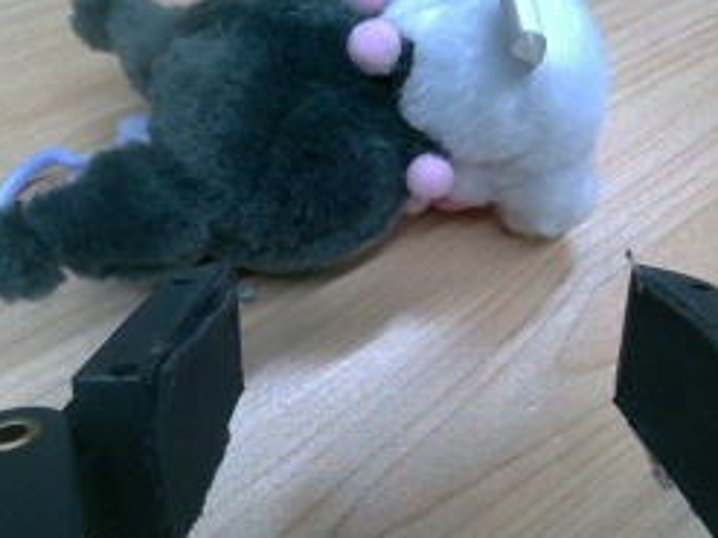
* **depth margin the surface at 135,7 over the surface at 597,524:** 4.3 centimetres
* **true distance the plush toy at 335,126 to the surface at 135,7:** 7.6 centimetres
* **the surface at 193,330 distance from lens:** 8.1 centimetres
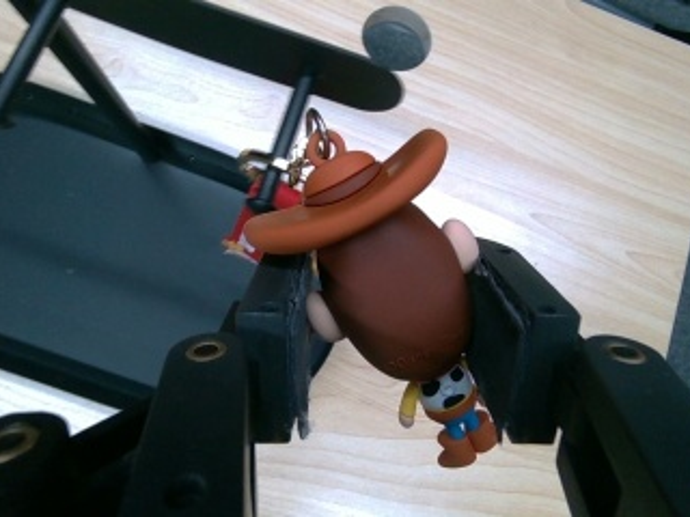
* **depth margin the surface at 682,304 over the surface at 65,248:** 72.9 centimetres
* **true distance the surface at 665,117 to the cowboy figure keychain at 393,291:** 36.3 centimetres
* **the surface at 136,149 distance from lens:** 28.1 centimetres
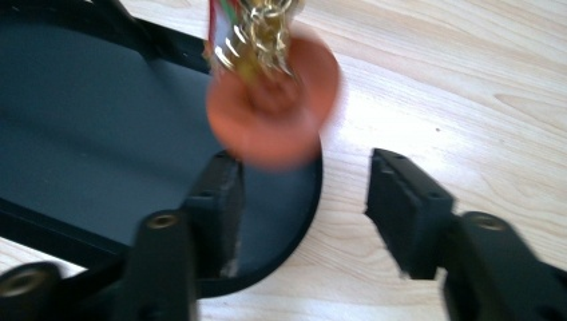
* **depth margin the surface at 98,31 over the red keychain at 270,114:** 12.4 centimetres
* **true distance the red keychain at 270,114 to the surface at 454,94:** 18.4 centimetres
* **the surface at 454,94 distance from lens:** 21.4 centimetres
